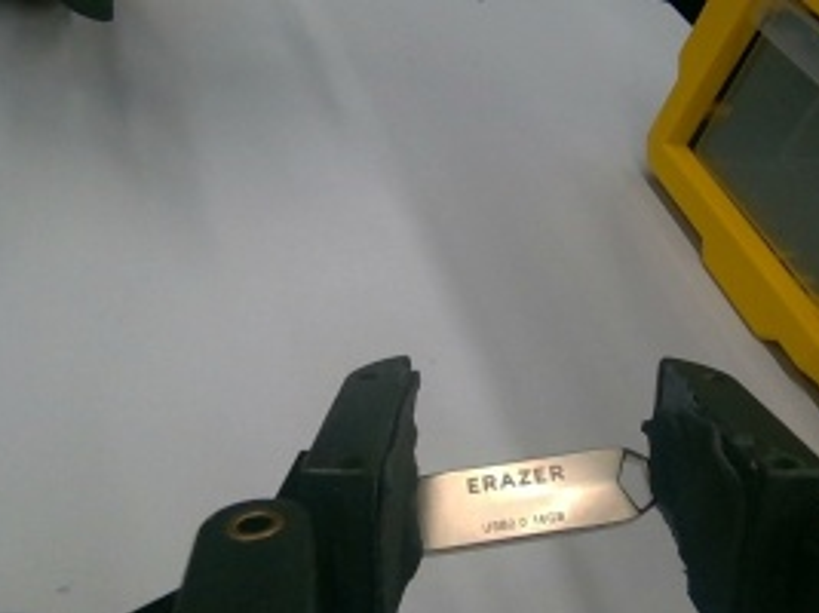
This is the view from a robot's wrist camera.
> Need the flat silver USB stick at (526, 498)'s length. Measure in cm.
Around 2.8 centimetres
> At what distance from the camera does the flat silver USB stick at (526, 498) appear? Measure in cm.
Around 8.5 centimetres
